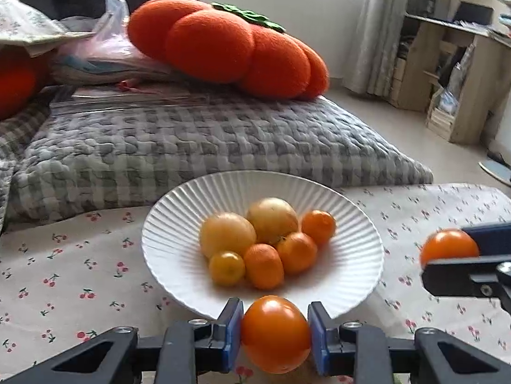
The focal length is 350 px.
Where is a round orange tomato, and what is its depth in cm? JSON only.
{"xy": [275, 333], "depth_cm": 13.5}
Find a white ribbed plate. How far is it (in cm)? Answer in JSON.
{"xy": [345, 274], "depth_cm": 29.0}
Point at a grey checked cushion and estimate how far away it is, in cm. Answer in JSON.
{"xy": [87, 161], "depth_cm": 33.9}
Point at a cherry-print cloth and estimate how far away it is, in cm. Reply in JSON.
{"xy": [64, 282], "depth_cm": 27.3}
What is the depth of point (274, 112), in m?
0.480
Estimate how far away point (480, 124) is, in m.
1.810
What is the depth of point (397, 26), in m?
1.962
